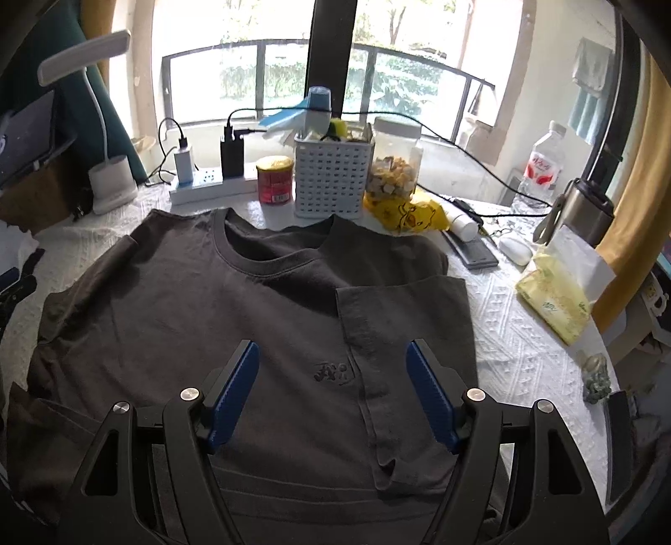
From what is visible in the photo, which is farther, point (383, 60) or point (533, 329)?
point (383, 60)

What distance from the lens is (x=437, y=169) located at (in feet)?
5.546

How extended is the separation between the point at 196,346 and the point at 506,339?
310 millimetres

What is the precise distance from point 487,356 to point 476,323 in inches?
1.62

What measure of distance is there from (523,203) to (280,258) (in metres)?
0.413

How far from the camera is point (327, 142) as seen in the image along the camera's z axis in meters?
0.275

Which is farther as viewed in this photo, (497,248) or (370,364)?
(497,248)

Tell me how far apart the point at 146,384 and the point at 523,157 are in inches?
94.48

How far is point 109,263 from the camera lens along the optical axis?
0.713 ft

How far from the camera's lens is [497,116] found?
1.364 metres

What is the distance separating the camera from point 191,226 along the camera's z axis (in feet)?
1.033

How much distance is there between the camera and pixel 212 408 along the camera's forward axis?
67mm

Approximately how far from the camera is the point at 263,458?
14.3 centimetres

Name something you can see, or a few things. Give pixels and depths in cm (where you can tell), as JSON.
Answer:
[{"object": "bottle", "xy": [541, 167], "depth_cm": 29.2}, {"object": "flask", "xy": [583, 213]}, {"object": "dark grey T-shirt", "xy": [234, 318], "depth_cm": 22.4}]

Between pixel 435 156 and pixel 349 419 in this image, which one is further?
pixel 435 156

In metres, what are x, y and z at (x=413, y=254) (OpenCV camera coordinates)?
(0.089, -0.021, 0.276)

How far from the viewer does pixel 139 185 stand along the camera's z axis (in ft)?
1.290

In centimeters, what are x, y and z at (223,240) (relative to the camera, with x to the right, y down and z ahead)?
(-13.3, -4.1, 29.5)
